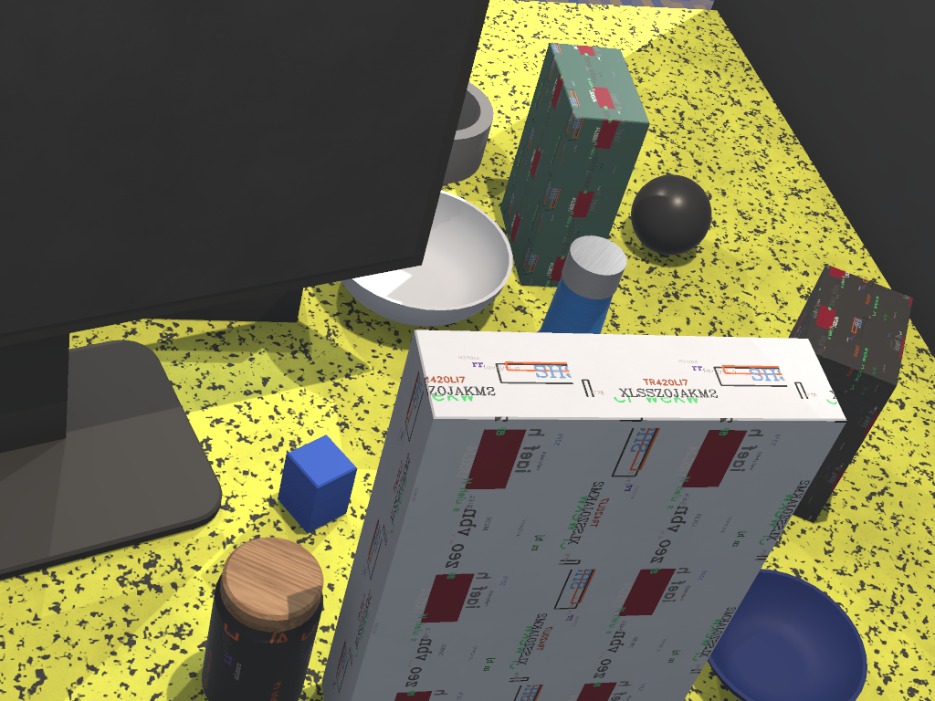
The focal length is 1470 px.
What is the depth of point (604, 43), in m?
1.475
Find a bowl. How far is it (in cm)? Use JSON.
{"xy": [790, 644], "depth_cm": 98.1}
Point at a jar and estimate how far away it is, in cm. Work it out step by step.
Location: (263, 622)
Edges: (211, 614), (316, 630)
Apparent size = sqrt((316 - 211)^2 + (630 - 614)^2) = 106 px
Physical size ≈ 5.8 cm
Depth = focal length * physical size / apparent size = 1470 * 5.8 / 106 = 80.4 cm
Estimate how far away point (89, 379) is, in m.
1.006
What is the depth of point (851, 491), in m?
1.101
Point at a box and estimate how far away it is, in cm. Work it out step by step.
Location: (572, 158)
Edges: (539, 285), (609, 47)
Apparent size = sqrt((609 - 539)^2 + (285 - 47)^2) = 248 px
Physical size ≈ 19.5 cm
Depth = focal length * physical size / apparent size = 1470 * 19.5 / 248 = 115.6 cm
